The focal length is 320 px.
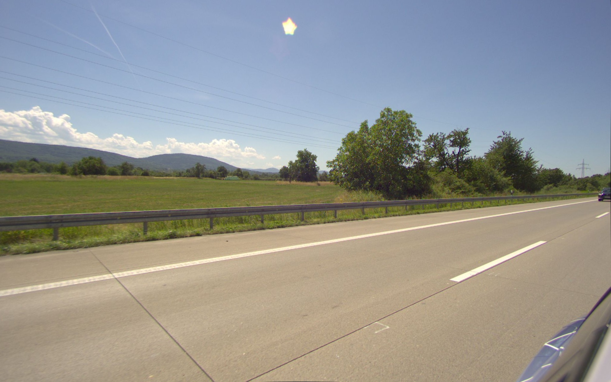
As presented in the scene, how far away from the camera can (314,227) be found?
11285 mm

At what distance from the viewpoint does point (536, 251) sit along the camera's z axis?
24.0ft

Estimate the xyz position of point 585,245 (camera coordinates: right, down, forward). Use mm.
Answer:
(7235, 1426, 8057)

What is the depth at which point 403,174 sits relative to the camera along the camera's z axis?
36.0 metres

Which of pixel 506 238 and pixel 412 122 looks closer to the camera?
pixel 506 238

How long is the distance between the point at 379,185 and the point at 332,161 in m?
6.59

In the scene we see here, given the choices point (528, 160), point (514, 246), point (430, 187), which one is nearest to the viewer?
point (514, 246)

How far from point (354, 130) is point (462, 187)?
16.2 meters

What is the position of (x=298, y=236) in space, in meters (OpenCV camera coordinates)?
(-0.10, 1.38, 9.19)

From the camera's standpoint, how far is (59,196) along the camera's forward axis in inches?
1388

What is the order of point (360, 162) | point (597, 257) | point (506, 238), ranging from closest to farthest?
point (597, 257) < point (506, 238) < point (360, 162)

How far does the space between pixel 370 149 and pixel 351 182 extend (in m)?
6.08

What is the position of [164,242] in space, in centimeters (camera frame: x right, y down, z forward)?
(-353, 137, 811)

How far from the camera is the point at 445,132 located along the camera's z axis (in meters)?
50.9

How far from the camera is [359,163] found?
3469cm

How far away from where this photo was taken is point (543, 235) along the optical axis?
384 inches

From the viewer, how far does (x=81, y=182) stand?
66.2 meters

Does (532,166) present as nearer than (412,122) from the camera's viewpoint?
No

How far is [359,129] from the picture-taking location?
37266 mm

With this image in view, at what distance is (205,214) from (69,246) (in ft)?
11.8

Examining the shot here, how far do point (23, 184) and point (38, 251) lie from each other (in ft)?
205

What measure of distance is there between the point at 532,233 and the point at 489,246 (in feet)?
11.4

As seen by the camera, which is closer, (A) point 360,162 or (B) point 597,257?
(B) point 597,257
